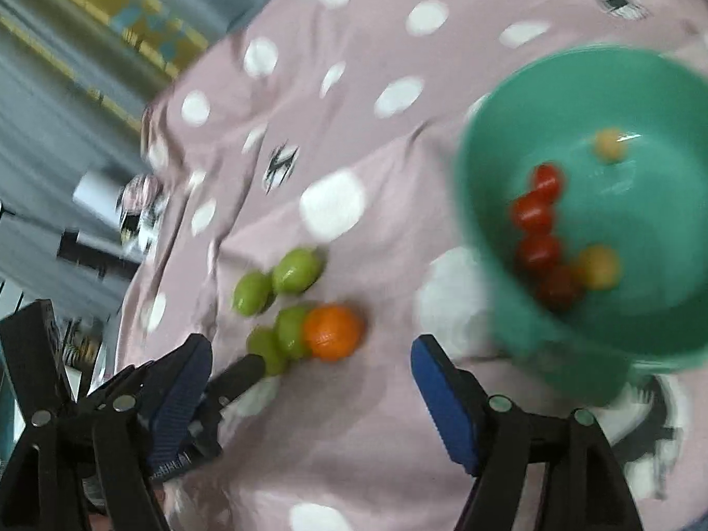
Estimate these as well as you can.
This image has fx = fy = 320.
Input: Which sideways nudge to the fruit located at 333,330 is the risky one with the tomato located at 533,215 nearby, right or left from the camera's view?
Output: Right
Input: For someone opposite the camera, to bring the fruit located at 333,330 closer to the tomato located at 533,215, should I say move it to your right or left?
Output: Left
